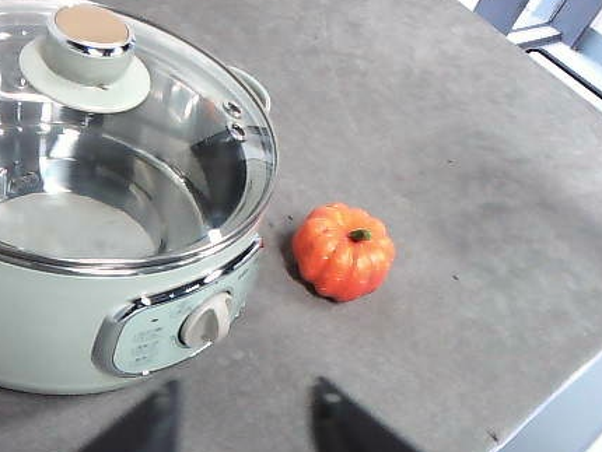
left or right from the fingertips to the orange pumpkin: Right.
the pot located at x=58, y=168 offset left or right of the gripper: Left: 14.2 cm.
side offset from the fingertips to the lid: Left: 13.6 cm.
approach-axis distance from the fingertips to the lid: 34.4 cm.
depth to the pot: 47.8 cm.
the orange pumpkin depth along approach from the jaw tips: 36.5 cm.
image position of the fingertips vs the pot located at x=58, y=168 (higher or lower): Lower.
